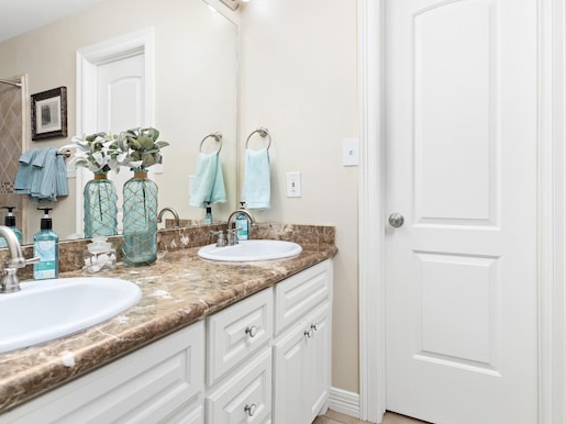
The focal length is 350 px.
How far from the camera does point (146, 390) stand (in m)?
0.68

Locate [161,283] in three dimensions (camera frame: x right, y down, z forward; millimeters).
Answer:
(-335, 197, 974)

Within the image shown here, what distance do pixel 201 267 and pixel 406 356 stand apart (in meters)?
1.05

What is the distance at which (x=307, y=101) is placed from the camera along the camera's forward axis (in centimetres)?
170

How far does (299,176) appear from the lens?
1730mm

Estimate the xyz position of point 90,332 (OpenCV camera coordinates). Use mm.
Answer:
(-337, 211, 624)

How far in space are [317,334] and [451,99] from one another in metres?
1.14

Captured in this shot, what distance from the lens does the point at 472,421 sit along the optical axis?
4.92 feet

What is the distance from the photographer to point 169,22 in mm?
1540

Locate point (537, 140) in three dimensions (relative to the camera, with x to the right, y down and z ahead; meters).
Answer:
(0.98, -0.28, 1.34)

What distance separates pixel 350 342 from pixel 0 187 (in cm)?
144

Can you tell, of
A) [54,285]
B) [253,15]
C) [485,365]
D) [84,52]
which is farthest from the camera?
[253,15]

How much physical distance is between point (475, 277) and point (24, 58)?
1776 mm

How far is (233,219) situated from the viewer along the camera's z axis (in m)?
1.77

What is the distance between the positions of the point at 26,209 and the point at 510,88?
1.77 meters

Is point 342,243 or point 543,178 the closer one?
point 543,178

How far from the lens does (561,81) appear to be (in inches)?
49.4

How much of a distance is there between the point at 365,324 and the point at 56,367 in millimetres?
1309

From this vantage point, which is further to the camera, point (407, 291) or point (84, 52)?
point (407, 291)

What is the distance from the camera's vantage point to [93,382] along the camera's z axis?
586 millimetres

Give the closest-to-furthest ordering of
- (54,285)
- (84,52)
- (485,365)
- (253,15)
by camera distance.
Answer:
1. (54,285)
2. (84,52)
3. (485,365)
4. (253,15)

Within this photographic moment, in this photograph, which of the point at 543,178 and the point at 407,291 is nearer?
the point at 543,178

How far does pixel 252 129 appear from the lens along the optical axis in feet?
6.16
